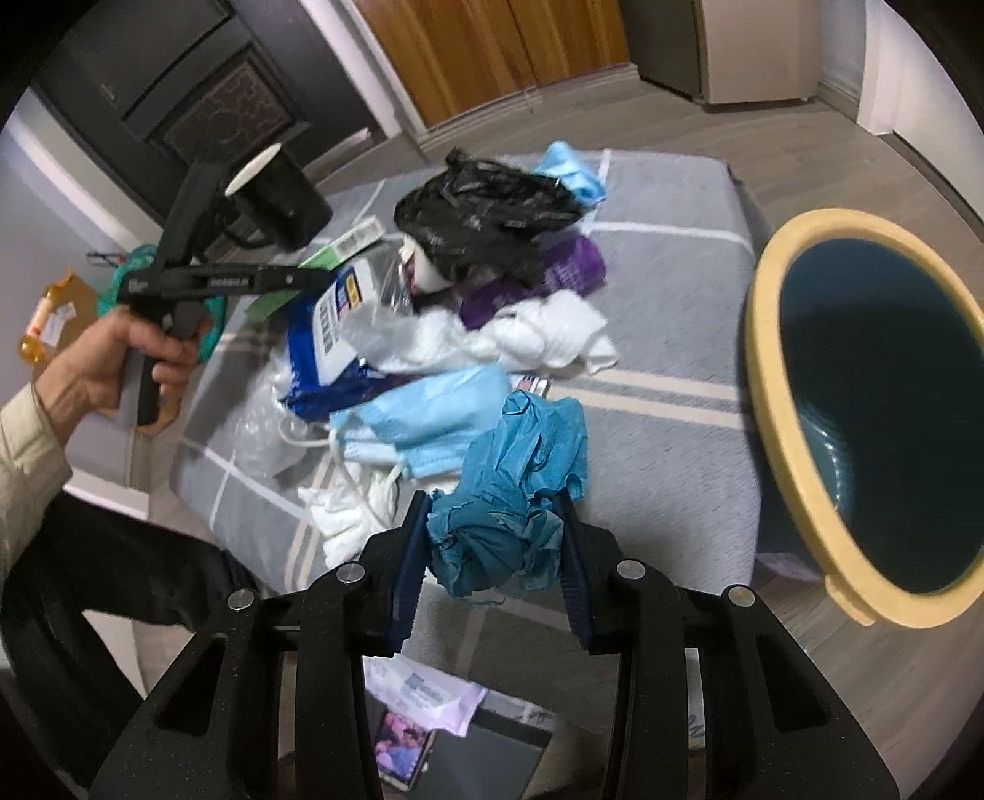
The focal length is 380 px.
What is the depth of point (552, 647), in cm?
14.9
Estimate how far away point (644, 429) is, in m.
0.176
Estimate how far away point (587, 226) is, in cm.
24.1
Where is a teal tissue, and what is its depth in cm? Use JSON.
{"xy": [497, 528], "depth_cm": 9.8}
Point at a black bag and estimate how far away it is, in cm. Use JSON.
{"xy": [480, 212], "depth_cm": 17.2}
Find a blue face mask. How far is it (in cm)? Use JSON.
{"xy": [422, 426], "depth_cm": 16.5}
